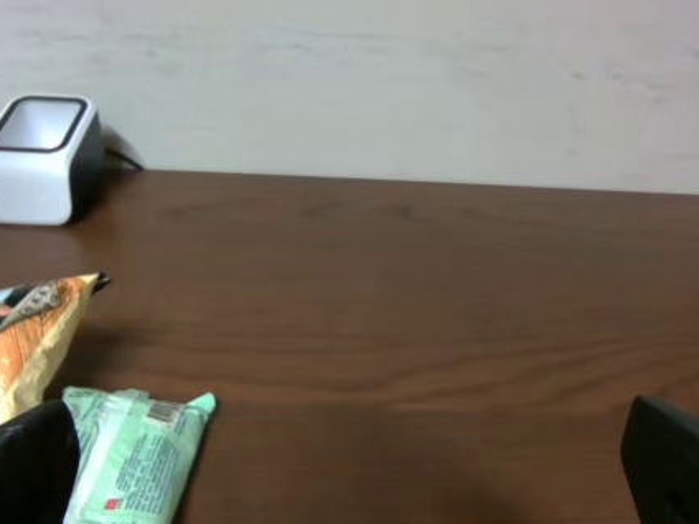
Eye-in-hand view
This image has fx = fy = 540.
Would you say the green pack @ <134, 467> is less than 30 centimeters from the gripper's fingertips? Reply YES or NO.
YES
